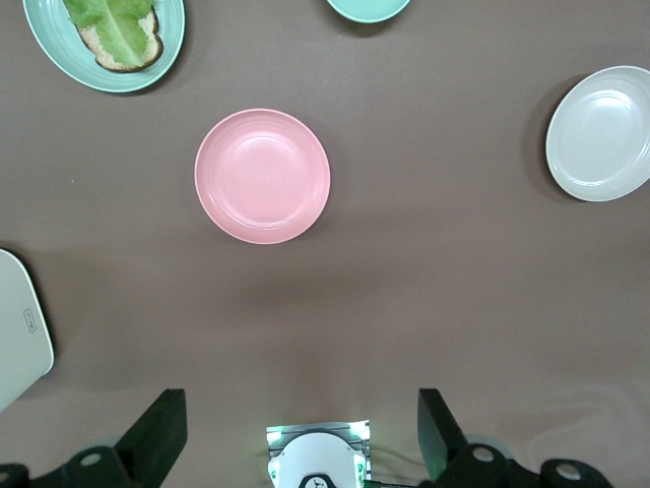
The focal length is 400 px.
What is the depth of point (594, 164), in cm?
61.2
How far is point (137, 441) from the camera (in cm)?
11.4
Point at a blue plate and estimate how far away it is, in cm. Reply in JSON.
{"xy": [48, 17], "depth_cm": 51.4}
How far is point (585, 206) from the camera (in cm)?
64.1
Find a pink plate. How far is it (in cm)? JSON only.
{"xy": [262, 168], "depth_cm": 59.7}
